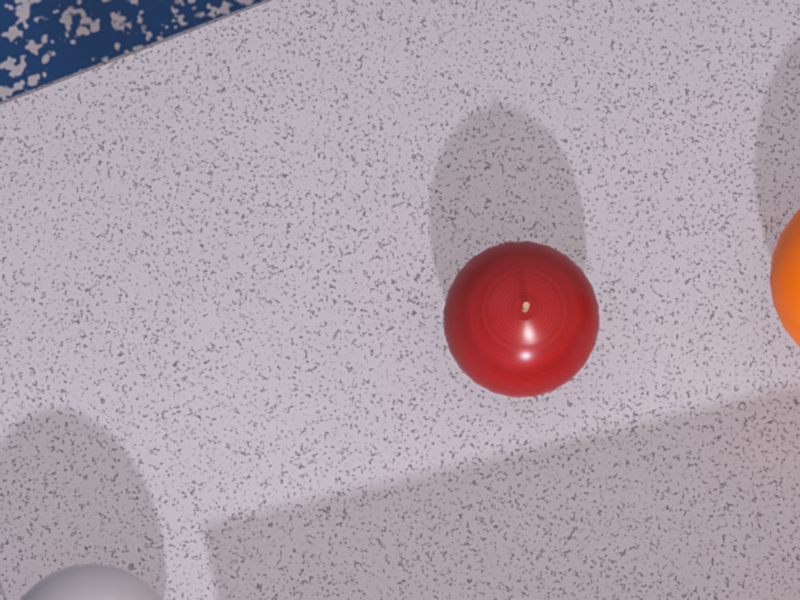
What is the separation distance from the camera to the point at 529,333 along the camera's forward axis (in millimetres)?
860

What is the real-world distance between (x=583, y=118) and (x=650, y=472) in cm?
14.8

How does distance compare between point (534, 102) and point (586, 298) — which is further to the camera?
point (534, 102)

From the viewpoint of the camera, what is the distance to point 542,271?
2.841 ft

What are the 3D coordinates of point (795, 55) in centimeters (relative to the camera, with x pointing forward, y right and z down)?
(93.3, 16.3, -10.1)

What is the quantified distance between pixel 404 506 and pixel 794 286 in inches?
7.02

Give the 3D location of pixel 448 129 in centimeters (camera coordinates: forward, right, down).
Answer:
(92.8, 2.0, -7.0)

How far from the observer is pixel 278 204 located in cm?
92.4

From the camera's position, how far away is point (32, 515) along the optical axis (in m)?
0.906

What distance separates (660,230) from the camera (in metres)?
0.922

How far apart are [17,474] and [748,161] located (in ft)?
1.061

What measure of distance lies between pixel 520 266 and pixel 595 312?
0.118 ft

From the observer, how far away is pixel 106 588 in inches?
33.31

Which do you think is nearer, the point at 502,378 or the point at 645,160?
the point at 502,378

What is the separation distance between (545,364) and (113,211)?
19.3cm

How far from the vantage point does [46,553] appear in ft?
2.964

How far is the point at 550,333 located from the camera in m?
0.861

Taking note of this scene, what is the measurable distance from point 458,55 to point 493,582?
217 millimetres

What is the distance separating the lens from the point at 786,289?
2.849 feet

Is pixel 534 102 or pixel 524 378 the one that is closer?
pixel 524 378

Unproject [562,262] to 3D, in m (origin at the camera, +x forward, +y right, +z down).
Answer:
(0.873, 0.063, -0.015)
